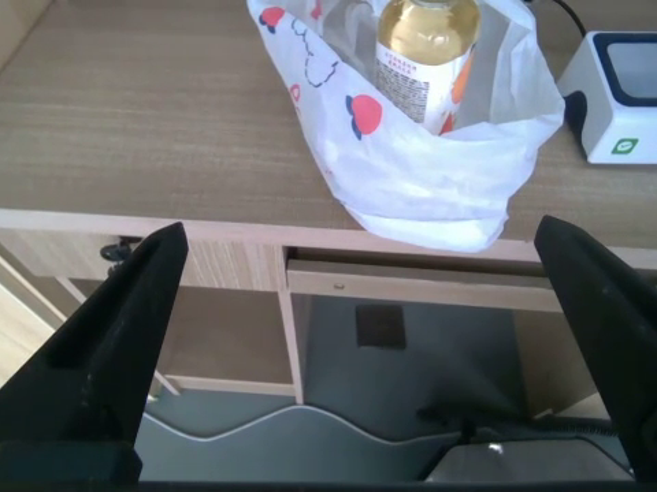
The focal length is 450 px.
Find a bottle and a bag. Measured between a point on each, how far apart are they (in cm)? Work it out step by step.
Bottle: at (429, 28), depth ~ 27.9 cm
Bag: at (424, 186), depth ~ 30.6 cm
Offset across the image ~ 9.7 cm
Depth offset = 30.6 - 27.9 = 2.7 cm
Total distance = sqrt(offset across the image**2 + depth offset**2) = sqrt(9.7**2 + 2.7**2) = 10.1 cm
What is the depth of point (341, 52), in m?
0.493
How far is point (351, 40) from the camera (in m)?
0.498
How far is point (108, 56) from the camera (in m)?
0.490
